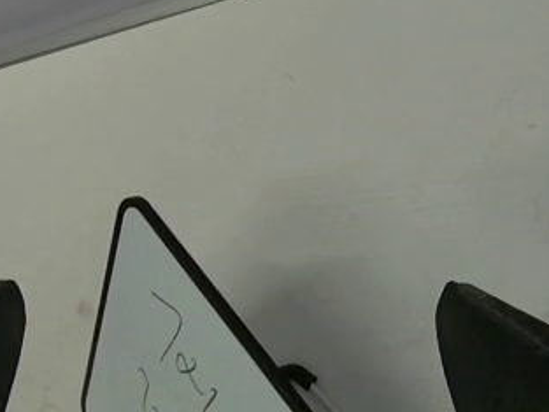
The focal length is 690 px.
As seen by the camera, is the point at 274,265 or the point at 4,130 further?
the point at 4,130

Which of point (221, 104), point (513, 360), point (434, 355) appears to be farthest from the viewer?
point (221, 104)

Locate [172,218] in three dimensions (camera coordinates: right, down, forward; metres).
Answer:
(-0.079, 0.009, 0.530)

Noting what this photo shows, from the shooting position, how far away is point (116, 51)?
62.2 centimetres

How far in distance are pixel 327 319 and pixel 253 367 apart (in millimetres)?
155

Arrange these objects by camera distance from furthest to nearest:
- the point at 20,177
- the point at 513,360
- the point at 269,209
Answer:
the point at 20,177 > the point at 269,209 > the point at 513,360

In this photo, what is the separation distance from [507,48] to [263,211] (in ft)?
0.64

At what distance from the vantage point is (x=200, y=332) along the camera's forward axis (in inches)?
13.02

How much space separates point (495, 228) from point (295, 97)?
17.8cm

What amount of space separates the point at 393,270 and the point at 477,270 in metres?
0.05

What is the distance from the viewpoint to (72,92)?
0.63m

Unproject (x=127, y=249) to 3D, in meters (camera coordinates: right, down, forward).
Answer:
(-0.081, 0.024, 0.376)

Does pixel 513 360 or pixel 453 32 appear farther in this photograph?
pixel 453 32

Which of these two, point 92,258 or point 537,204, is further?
point 92,258

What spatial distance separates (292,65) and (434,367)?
24.7cm

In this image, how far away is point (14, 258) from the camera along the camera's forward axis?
591 millimetres

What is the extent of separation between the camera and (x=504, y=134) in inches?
17.31

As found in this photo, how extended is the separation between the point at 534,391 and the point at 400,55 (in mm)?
413

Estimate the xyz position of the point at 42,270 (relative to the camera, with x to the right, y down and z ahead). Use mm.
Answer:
(-195, 55, 572)

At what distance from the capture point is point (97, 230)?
22.05 inches

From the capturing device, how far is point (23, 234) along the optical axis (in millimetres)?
597

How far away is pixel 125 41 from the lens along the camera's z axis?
62.2cm

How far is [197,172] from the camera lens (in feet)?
1.75
